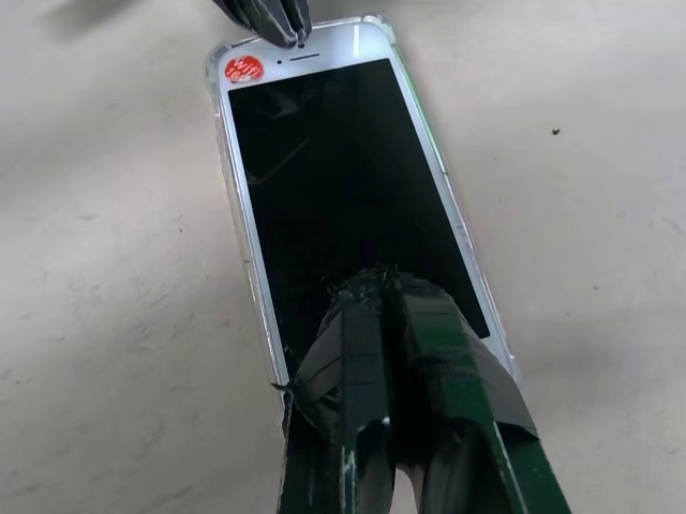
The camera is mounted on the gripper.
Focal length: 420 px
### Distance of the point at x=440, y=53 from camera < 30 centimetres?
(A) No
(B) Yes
B

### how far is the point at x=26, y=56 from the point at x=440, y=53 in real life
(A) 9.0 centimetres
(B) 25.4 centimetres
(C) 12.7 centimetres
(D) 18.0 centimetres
C

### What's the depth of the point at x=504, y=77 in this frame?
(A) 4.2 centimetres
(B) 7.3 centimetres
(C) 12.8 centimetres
C

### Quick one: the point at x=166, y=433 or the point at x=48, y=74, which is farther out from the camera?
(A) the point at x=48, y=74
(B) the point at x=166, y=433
A

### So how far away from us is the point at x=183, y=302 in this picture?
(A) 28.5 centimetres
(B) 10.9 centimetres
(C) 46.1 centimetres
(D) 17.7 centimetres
B

